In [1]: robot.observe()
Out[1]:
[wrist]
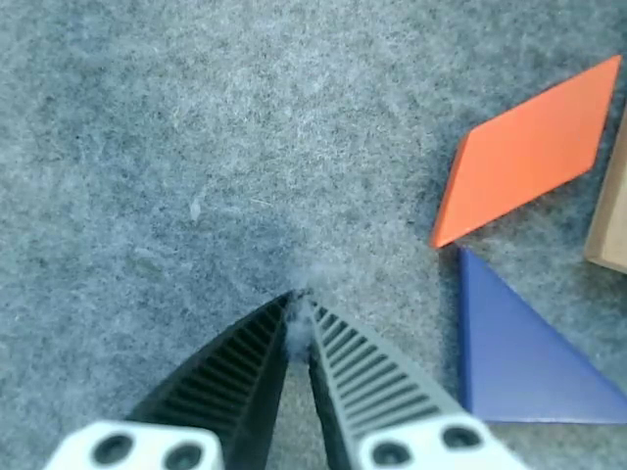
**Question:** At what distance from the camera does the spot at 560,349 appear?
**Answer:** around 117 millimeters

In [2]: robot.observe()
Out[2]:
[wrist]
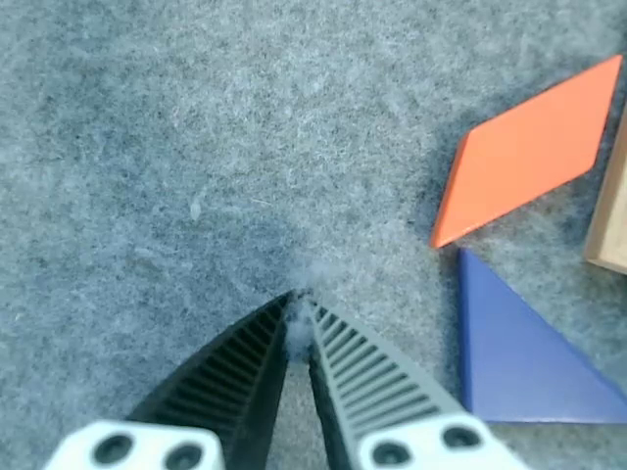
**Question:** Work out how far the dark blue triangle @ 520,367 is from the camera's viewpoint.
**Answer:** around 117 millimeters

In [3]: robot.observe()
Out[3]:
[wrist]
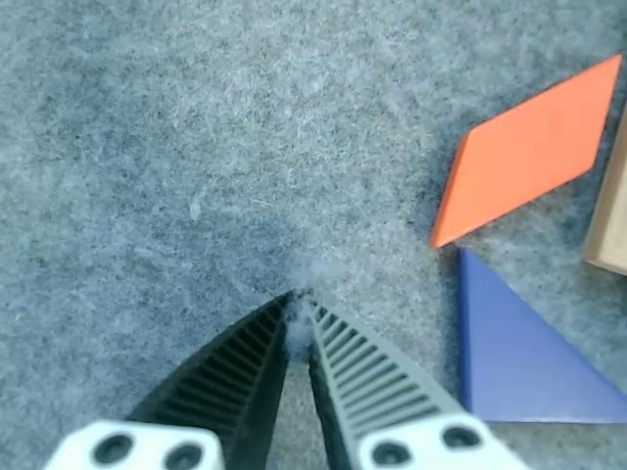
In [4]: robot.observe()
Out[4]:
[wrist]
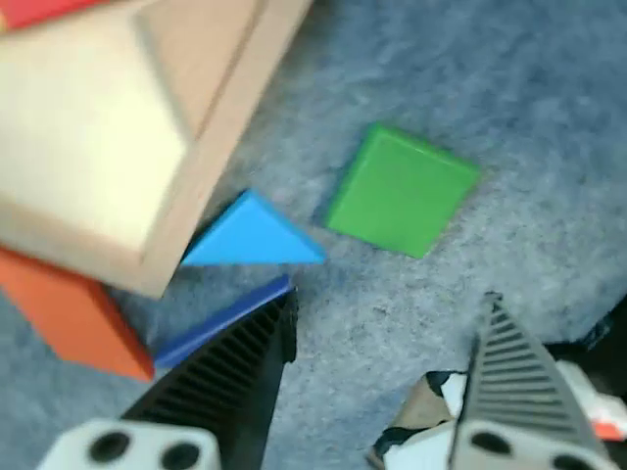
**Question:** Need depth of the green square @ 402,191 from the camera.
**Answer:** around 132 millimeters

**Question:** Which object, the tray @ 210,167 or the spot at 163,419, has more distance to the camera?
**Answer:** the tray @ 210,167

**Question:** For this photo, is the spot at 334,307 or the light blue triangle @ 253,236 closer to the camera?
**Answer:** the light blue triangle @ 253,236

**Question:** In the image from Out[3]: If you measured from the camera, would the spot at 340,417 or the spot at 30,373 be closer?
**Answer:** the spot at 340,417

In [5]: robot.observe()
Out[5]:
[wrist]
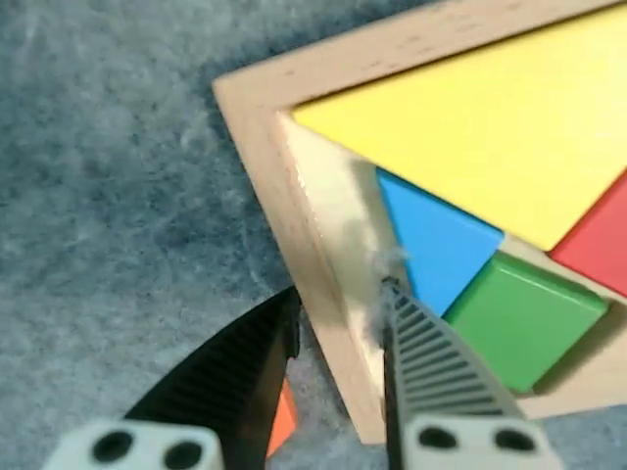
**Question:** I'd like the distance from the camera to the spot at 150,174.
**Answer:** around 112 millimeters

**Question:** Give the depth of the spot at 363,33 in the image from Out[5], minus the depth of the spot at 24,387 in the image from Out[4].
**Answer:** -105 millimeters

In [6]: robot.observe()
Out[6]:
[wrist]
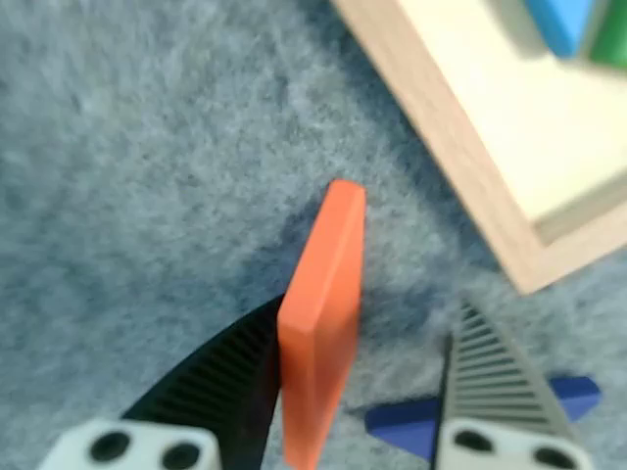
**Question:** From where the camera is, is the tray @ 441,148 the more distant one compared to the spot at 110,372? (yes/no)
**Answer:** no

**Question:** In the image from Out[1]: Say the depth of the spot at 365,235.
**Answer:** around 132 millimeters

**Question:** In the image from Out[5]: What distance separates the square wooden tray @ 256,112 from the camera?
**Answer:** around 96 millimeters

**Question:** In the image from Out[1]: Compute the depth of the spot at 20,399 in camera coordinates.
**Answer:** around 136 millimeters

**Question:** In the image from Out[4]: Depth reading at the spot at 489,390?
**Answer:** around 84 millimeters

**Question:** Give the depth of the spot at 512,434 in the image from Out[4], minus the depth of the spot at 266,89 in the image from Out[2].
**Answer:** -66 millimeters

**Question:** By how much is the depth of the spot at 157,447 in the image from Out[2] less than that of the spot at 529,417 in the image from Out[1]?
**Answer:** 44 millimeters

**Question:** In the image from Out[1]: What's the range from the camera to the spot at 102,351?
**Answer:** around 135 millimeters

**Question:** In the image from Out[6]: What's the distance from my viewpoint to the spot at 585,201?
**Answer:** around 100 millimeters

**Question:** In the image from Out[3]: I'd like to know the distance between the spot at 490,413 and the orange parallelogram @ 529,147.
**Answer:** around 72 millimeters

